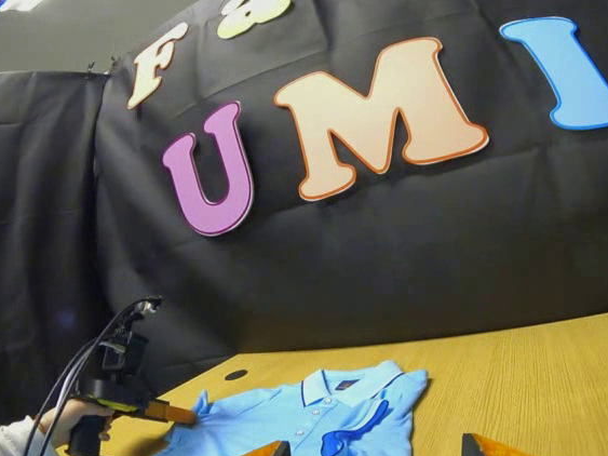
Input: is point x=361, y=282 closer than 0.42 meters to the camera
Format: JSON
Output: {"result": false}
Input: the black cloth wall at x=438, y=242 further than 0.32 meters from cam
Format: JSON
Output: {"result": true}
Input: Between point x=530, y=258 and point x=223, y=292, which is further from where the shot was taken? Format: JSON
Output: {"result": "point x=223, y=292"}
